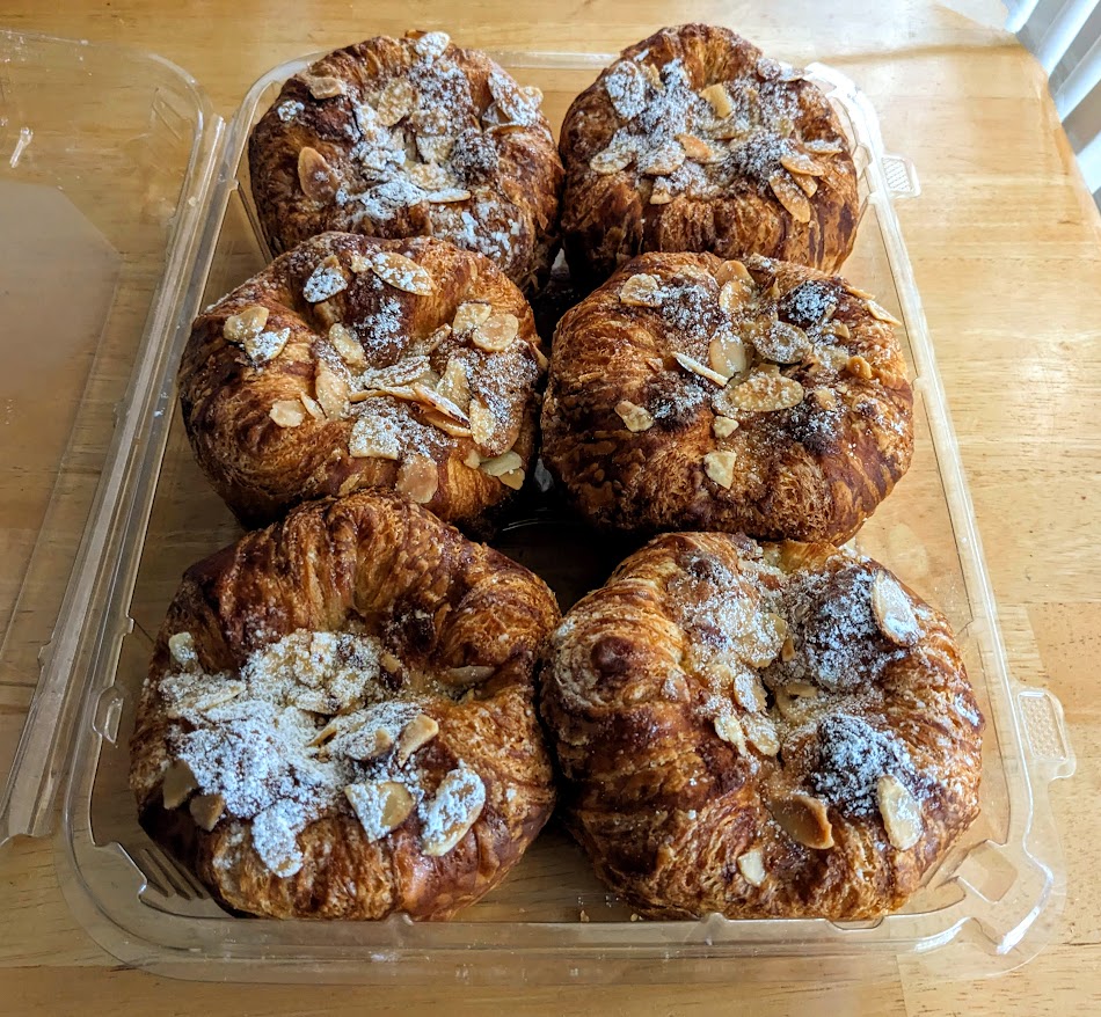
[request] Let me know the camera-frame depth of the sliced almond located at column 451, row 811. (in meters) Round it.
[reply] Its depth is about 0.36m.
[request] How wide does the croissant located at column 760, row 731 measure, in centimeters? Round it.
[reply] It measures about 11cm.
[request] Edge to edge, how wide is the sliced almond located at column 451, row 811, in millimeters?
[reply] Around 13mm across.
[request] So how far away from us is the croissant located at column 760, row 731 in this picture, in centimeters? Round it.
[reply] I'd estimate 37cm.
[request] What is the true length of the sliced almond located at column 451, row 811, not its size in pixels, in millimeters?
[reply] Roughly 23mm.
